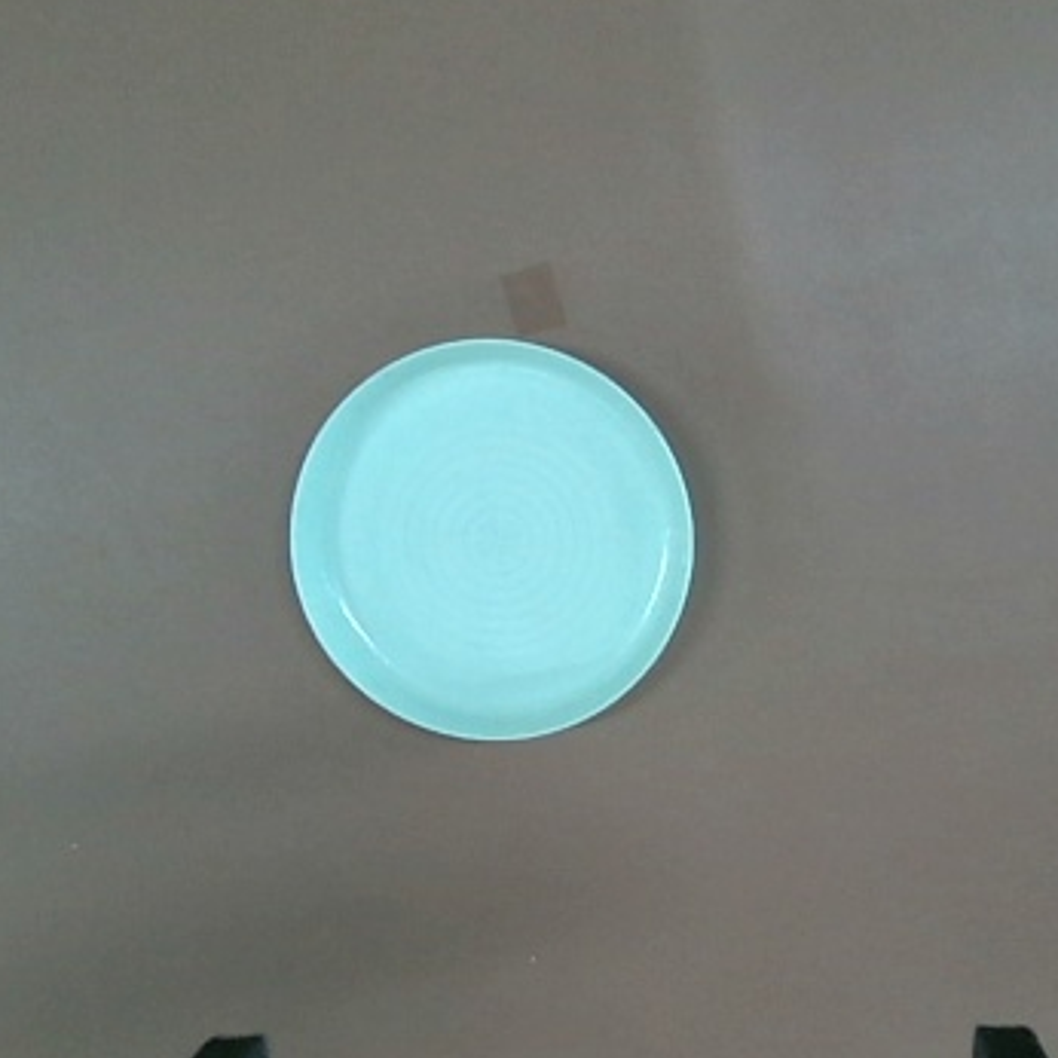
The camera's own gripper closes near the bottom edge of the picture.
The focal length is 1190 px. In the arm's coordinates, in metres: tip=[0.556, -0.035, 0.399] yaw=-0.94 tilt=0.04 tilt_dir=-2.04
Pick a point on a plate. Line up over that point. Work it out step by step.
Plate: at (493, 518)
Going straight down, the gripper lands at: (666, 631)
Offset right in the picture ≈ -0.079 m
Offset up in the picture ≈ 0.054 m
Picture right, in the arm's axes = (cos(yaw), sin(yaw)) = (cos(-0.94), sin(-0.94)) = (0.590, -0.808)
Picture up, in the arm's axes = (-sin(yaw), cos(yaw)) = (0.808, 0.590)
Move = offset right · picture right + offset up · picture up = -0.079 · (0.590, -0.808) + 0.054 · (0.808, 0.590) = (-0.003, 0.096) m
Goal = tip + move = (0.556, -0.035) + (-0.003, 0.096) = (0.553, 0.061) m
Distance to move = √((-0.003)² + 0.096²) = 0.096 m
Lined up already (within 0.02 m)? 0.096 ≥ 0.02, so no
